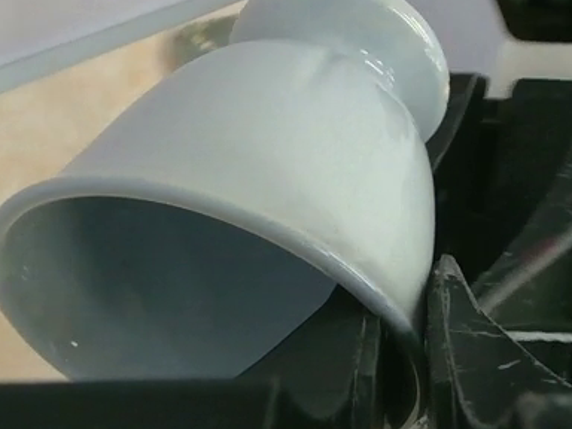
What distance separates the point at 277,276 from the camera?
The camera is 15.9 cm from the point at 277,276.
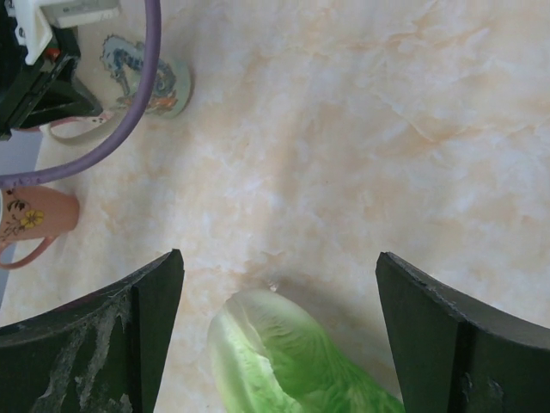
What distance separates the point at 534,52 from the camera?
The camera is 26.6 cm from the point at 534,52.
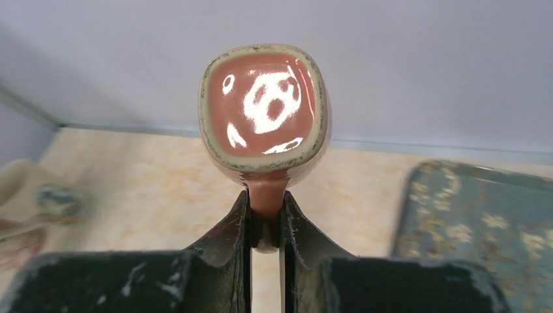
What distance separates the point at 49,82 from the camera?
The camera is 56.9 cm from the point at 49,82.
